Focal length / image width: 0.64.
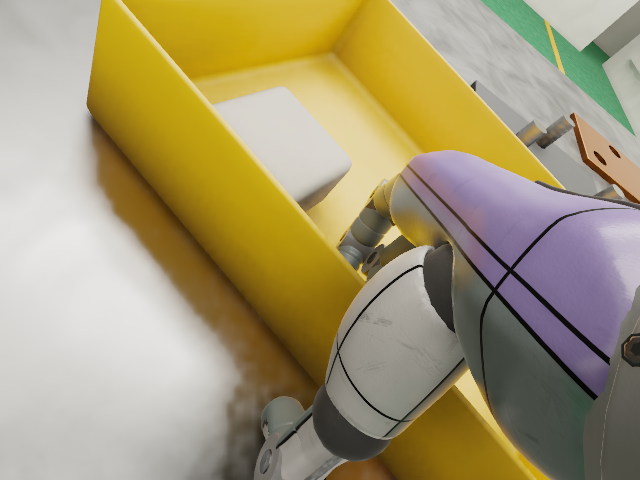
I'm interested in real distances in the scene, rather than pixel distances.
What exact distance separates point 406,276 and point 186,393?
9.7cm

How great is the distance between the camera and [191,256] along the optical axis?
0.571 feet

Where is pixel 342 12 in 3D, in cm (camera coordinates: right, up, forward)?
(1.5, 15.3, 27.9)

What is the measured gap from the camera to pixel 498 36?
24.62 inches

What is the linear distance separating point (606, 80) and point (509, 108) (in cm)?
714.4

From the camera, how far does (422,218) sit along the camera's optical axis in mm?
107

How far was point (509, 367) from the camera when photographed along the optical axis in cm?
6.4

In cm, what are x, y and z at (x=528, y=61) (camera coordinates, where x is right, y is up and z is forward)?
(32.2, 27.6, 64.2)

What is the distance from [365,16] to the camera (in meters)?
0.292

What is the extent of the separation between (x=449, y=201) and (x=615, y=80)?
761.2cm

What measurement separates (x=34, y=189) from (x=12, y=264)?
32 mm

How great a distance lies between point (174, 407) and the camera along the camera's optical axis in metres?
0.141

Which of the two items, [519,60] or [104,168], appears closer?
[104,168]

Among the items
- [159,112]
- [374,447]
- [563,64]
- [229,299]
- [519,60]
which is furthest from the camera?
[563,64]

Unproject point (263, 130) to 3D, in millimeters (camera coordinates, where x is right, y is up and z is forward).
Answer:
(-24, 47, 178)

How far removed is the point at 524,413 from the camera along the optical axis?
0.063 m

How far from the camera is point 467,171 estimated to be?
105 millimetres

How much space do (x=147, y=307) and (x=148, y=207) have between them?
4.5cm

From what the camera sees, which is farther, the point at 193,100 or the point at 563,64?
the point at 563,64

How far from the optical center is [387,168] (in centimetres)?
27.9

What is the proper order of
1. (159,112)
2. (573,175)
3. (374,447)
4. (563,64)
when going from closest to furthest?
(374,447), (159,112), (573,175), (563,64)

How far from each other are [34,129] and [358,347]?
15.9 centimetres

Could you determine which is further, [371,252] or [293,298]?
[371,252]
